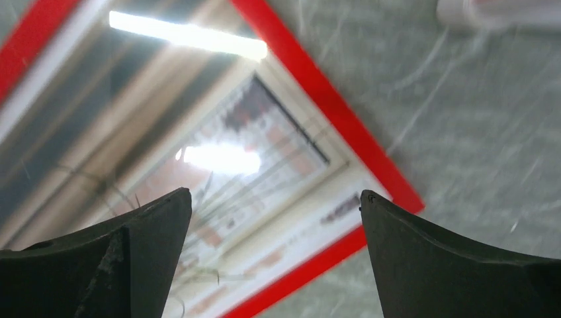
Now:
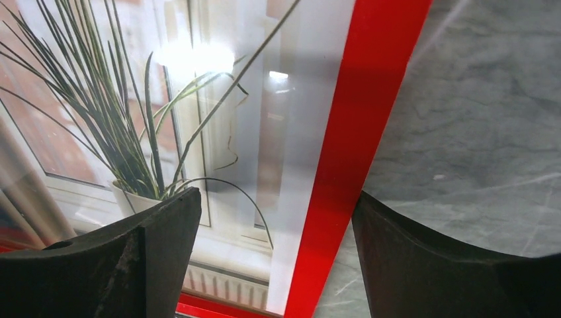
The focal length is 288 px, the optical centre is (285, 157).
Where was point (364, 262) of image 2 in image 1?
on the gripper
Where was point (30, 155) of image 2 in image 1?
hidden
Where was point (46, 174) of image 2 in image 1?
hidden
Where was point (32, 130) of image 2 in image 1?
hidden
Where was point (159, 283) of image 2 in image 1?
on the gripper
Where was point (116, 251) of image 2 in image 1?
on the gripper
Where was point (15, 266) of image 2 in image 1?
on the gripper
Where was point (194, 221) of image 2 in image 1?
on the gripper
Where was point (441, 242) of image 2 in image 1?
on the gripper
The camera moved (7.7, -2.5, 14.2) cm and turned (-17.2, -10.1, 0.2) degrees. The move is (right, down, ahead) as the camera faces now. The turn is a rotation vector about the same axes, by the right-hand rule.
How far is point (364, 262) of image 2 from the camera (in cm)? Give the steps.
Same point in image 1: it moves with the camera, so can't triangulate
Depth by eye ≈ 12.2 cm
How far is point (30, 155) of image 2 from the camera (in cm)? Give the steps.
Same point in image 1: hidden, so can't triangulate
Depth by eye ≈ 17.4 cm
